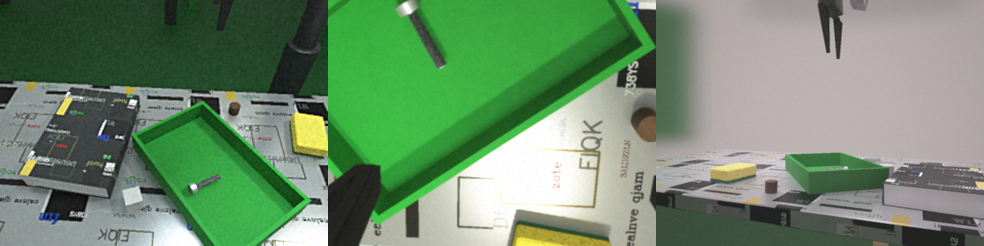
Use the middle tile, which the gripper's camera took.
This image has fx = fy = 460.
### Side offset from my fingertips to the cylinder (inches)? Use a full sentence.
To be in line with the cylinder, the fingertips should slide 4.9 in to the right.

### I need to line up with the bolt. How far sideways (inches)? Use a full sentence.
Relative to the jaws, the side-to-side position of the bolt is 2.4 in to the left.

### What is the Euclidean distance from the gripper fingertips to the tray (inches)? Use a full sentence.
The separation between the fingertips and the tray measures 10.9 in.

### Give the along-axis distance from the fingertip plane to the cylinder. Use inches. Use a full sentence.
The forward offset of the cylinder from the gripper's fingertips along the gripper's pointing direction is 9.8 in.

